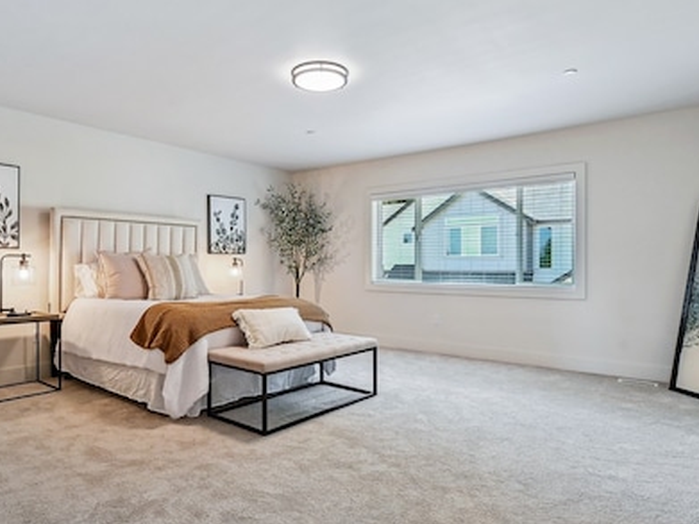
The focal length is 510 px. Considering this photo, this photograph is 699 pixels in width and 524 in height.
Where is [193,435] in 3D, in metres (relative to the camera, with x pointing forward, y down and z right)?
(3.02, 1.05, -0.95)

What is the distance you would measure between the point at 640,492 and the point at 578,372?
266cm

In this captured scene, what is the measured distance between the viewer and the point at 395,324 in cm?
627

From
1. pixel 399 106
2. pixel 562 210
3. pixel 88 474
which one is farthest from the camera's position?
pixel 562 210

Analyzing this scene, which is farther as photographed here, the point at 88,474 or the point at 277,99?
the point at 277,99

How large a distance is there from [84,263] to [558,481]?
4.19 metres

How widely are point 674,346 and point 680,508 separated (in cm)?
272

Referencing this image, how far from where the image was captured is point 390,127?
4965 mm

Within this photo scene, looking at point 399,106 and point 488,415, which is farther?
point 399,106

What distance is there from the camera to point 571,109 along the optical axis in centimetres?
448

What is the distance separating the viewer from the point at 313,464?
2631mm

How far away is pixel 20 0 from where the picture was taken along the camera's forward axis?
8.27ft

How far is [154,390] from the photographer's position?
136 inches

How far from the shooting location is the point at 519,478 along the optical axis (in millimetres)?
2516

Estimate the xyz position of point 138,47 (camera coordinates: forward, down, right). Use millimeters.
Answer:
(3090, -1324, -1309)

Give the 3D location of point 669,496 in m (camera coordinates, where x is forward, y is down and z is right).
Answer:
(2.37, 1.06, 1.44)

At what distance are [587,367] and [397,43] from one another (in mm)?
3559

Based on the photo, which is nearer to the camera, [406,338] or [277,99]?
[277,99]

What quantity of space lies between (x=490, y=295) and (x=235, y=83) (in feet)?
11.2

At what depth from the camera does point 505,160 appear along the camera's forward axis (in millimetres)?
5474

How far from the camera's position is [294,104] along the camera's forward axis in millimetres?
4228

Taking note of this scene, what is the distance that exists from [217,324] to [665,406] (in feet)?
10.8

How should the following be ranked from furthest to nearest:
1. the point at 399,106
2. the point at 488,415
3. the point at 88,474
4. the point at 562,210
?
1. the point at 562,210
2. the point at 399,106
3. the point at 488,415
4. the point at 88,474
